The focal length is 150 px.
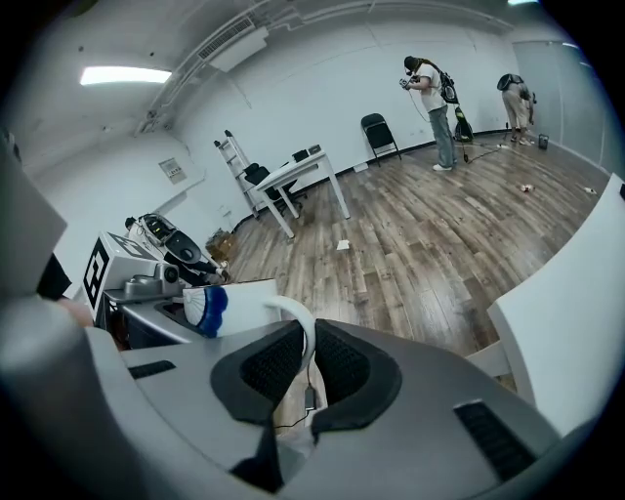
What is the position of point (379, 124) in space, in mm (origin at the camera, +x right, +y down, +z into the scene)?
(1269, -2219, 2080)

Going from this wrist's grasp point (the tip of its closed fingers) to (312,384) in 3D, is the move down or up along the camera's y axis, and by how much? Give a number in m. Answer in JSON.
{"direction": "down", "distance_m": 0.715}

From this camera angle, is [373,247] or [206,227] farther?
[206,227]

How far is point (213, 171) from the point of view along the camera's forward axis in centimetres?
284.5

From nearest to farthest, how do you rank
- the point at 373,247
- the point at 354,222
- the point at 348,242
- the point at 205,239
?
the point at 373,247, the point at 348,242, the point at 354,222, the point at 205,239

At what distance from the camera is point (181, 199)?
2.297 m

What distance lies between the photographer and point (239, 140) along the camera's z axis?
8.127 feet

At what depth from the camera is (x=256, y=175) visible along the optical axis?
8.224 feet

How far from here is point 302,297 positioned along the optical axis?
1.145 meters

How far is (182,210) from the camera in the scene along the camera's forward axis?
2285mm

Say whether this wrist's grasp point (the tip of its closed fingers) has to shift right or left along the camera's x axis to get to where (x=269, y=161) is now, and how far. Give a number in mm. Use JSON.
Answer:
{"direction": "left", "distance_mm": 830}

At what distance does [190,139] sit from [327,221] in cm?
367.0

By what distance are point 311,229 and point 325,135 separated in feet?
6.545

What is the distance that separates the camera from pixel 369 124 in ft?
6.963

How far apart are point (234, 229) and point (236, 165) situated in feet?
5.087

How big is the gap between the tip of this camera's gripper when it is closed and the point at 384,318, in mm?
862

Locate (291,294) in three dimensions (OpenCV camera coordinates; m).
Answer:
(-0.153, 0.408, 1.215)

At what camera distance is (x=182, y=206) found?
2.297 metres

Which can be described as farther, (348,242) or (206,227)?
(206,227)

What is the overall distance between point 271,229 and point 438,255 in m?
2.205

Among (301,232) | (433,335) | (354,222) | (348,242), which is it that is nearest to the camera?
(433,335)

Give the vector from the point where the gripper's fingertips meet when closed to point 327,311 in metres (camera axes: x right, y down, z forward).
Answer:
(0.131, 0.390, 0.853)

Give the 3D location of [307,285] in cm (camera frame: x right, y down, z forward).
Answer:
(-2.0, 32.8, 121.0)

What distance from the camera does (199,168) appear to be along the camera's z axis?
278.9 cm

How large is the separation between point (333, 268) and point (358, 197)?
1161 mm

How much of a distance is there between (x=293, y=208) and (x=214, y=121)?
105.20 inches
